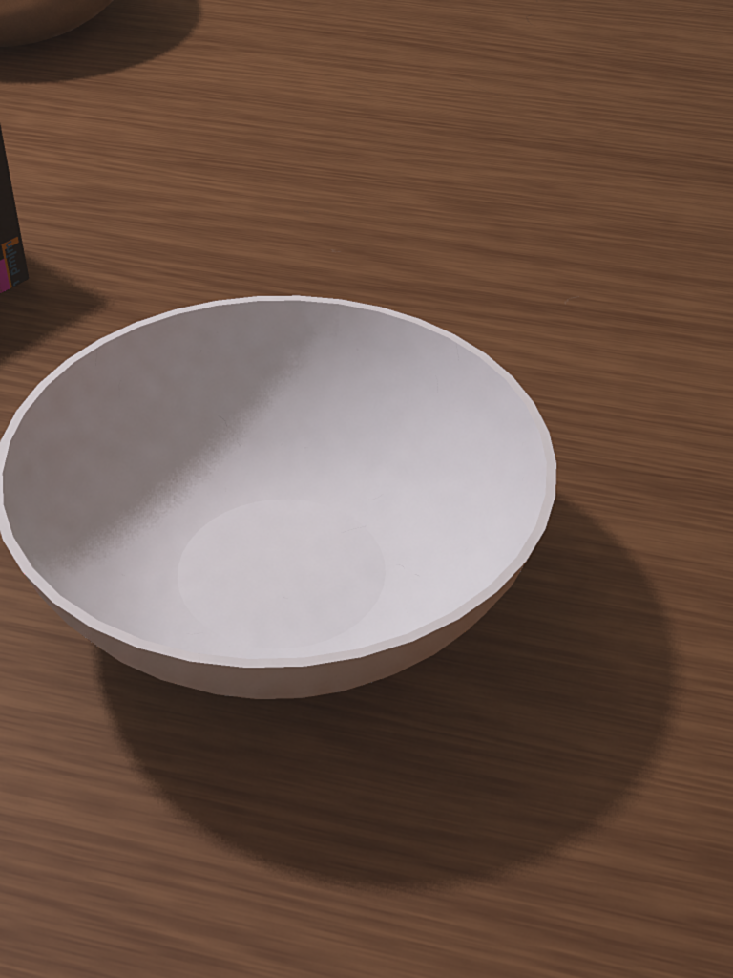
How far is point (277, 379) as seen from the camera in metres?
0.476

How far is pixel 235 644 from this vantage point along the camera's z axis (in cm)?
41.5

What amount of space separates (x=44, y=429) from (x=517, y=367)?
0.201 metres

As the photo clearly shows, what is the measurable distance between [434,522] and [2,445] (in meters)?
0.146

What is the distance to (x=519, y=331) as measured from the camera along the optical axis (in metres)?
0.551

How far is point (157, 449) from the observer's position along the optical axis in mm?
461

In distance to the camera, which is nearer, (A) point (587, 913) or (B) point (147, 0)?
(A) point (587, 913)

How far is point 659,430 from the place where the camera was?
50.4 cm

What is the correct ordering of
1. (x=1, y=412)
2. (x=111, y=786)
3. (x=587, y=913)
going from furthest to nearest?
(x=1, y=412) → (x=111, y=786) → (x=587, y=913)

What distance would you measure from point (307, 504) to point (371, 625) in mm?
62

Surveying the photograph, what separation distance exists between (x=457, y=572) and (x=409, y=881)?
0.106m

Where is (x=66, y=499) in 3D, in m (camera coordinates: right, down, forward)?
(-0.099, 0.003, 0.428)

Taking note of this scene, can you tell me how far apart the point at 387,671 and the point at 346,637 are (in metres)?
0.056

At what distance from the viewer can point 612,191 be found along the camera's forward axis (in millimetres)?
641

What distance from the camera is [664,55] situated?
2.491 ft

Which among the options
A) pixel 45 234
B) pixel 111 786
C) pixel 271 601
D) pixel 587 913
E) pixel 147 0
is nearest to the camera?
pixel 587 913

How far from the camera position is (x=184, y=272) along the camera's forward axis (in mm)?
581

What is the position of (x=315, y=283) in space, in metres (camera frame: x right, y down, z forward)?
(-0.023, -0.091, 0.576)

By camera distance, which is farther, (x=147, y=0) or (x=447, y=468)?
(x=147, y=0)

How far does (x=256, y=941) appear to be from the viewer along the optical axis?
0.344 m

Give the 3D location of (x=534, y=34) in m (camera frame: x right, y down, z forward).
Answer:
(0.100, -0.272, 0.778)

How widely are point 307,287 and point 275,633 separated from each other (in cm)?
20.6
